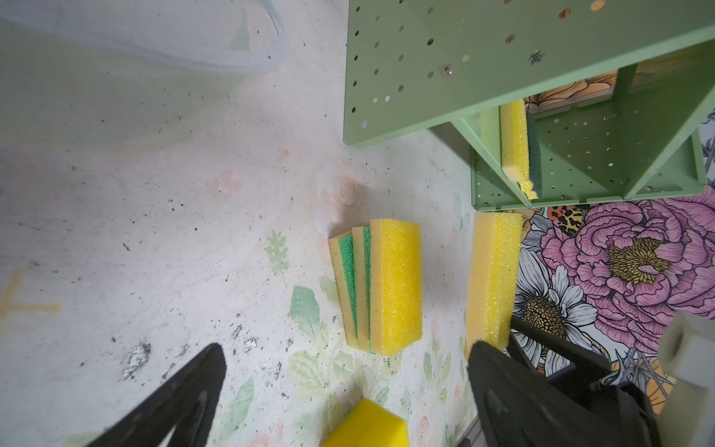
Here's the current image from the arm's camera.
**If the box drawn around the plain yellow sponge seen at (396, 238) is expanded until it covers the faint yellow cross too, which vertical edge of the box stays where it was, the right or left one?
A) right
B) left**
A) right

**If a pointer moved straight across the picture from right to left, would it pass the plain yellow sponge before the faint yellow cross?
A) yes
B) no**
A) yes

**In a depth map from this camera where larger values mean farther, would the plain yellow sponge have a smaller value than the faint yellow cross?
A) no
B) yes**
A) no

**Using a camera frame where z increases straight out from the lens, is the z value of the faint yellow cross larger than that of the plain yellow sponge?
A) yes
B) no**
B) no

